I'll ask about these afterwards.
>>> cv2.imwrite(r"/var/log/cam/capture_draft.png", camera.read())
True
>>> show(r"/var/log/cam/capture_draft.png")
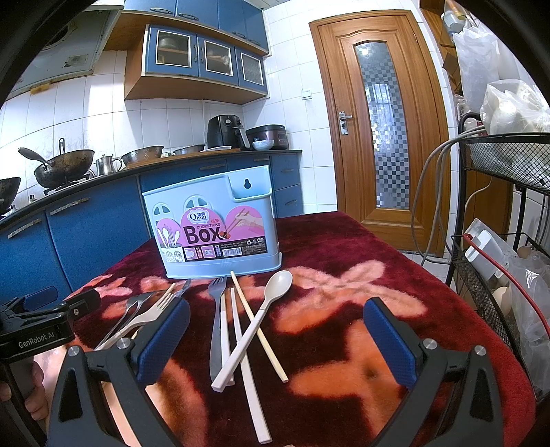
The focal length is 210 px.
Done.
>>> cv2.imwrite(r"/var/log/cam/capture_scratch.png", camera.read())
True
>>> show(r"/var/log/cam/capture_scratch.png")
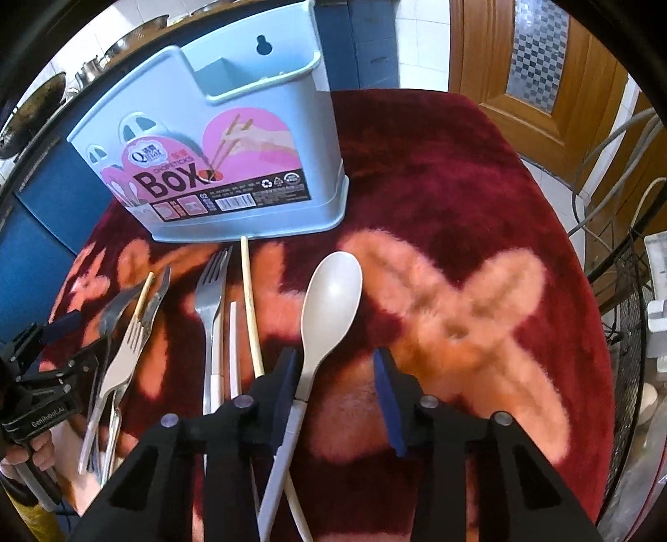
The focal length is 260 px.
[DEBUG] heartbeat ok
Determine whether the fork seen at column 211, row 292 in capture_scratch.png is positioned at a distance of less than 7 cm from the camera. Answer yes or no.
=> no
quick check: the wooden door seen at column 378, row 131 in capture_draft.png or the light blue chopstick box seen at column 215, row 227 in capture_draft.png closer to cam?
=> light blue chopstick box
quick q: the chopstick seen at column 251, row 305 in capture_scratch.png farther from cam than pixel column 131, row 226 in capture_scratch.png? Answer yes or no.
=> no
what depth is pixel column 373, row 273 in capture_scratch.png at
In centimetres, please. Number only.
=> 14.7
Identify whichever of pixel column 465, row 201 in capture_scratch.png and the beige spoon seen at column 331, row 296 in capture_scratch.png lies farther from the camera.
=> pixel column 465, row 201 in capture_scratch.png
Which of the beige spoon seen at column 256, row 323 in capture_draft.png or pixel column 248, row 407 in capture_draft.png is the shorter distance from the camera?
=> pixel column 248, row 407 in capture_draft.png
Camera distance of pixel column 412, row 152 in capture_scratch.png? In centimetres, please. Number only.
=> 19.7
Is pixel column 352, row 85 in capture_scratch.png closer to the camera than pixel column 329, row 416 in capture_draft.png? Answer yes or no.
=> no
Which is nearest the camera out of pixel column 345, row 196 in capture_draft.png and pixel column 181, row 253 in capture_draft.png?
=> pixel column 181, row 253 in capture_draft.png
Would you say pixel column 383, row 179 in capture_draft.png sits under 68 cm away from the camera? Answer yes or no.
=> no
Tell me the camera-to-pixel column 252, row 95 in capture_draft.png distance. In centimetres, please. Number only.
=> 143.1
